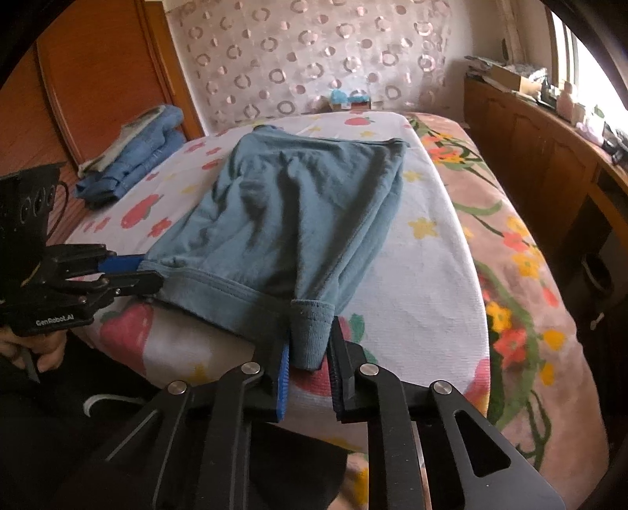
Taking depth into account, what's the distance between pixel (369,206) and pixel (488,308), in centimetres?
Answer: 36.3 centimetres
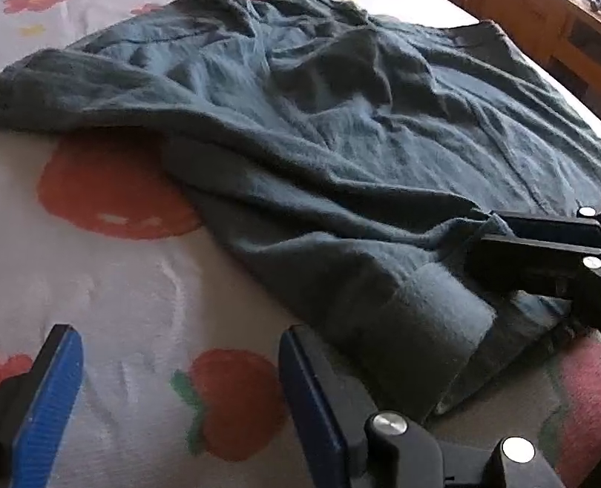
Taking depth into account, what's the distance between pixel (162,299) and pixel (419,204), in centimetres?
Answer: 10.2 centimetres
